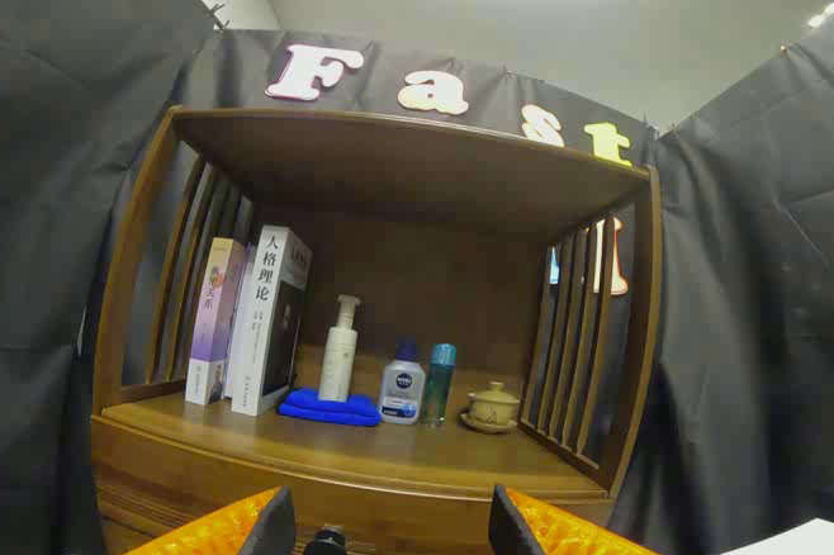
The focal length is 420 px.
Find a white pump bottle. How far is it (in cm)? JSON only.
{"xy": [340, 352], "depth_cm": 59.8}
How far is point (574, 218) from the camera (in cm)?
55.2
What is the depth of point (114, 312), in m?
0.349
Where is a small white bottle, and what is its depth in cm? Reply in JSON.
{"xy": [402, 385], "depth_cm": 59.1}
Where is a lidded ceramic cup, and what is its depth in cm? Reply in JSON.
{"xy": [493, 407], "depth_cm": 60.4}
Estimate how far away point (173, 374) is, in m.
0.499
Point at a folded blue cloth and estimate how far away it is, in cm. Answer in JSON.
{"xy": [330, 407], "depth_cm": 53.5}
